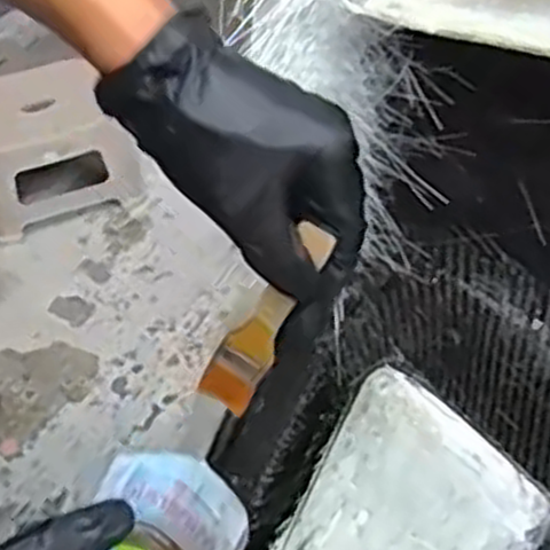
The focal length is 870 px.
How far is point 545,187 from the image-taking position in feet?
1.440

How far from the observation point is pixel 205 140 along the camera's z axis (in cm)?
34.5

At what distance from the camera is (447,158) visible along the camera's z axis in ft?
1.512

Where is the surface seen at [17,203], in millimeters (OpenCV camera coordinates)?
(-406, -112, 1342)

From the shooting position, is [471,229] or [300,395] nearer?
[471,229]

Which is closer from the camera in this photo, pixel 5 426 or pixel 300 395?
pixel 300 395

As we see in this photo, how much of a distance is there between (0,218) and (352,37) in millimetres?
1004

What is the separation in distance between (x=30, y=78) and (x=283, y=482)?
0.996 metres

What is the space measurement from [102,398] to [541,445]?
2.548 feet

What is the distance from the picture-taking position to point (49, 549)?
14.22 inches

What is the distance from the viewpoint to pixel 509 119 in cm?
43.2

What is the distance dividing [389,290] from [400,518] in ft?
0.399

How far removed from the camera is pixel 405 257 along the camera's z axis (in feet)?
1.627

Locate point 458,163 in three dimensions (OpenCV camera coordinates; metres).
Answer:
(0.095, -0.059, 0.459)

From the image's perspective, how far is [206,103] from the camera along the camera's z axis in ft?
1.136

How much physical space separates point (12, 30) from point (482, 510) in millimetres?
1619

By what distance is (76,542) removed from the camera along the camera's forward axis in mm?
366

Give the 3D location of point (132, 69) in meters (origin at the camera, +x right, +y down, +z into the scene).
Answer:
(-0.057, -0.082, 0.338)

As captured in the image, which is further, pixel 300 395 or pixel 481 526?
pixel 300 395

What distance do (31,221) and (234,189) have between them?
1070 mm

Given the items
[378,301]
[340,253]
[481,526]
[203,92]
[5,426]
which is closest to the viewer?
[203,92]

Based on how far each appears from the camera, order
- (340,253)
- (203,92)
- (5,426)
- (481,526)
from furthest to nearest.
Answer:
(5,426) > (481,526) > (340,253) > (203,92)

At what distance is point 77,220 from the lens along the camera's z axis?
1377 millimetres
